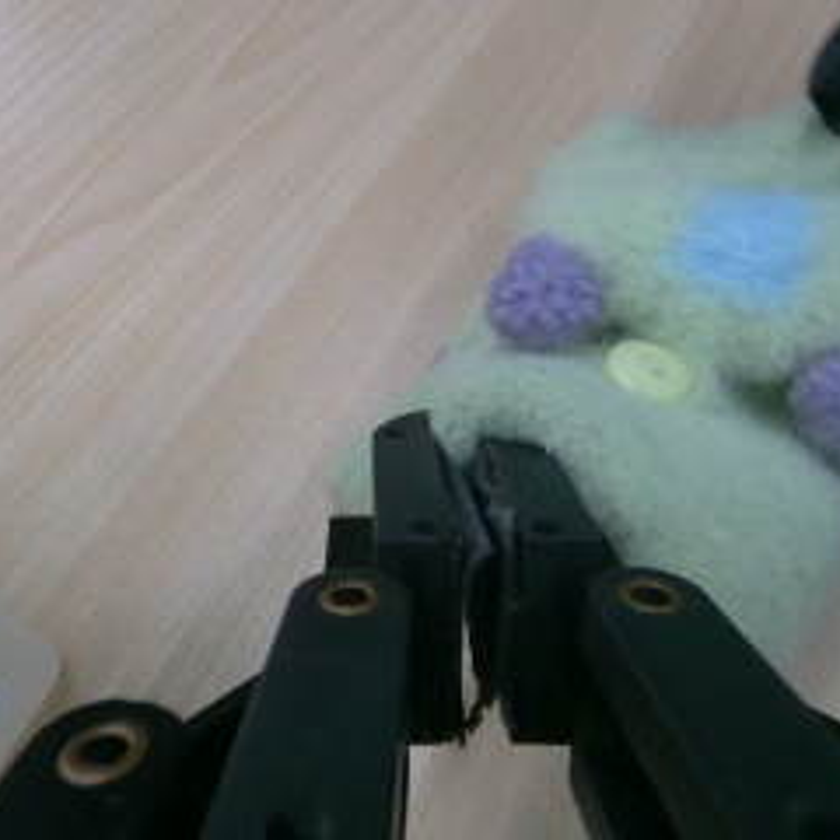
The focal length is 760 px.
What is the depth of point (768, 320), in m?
0.087
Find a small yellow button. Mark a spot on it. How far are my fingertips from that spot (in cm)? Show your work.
Where the fingertips would meet: at (456, 471), depth ~ 11.4 cm
Small yellow button: at (649, 365), depth ~ 9.1 cm
Forward = object depth - fingertip depth = 9.1 - 11.4 = -2.3 cm
Right of the fingertips ~ 2.1 cm
Down from the fingertips ~ -1.4 cm
Total distance = sqrt(forward**2 + right**2 + down**2) = sqrt((-2.3)**2 + 2.1**2 + (-1.4)**2) = 3.4 cm
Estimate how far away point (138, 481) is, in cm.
16.3
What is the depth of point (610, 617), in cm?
6.5
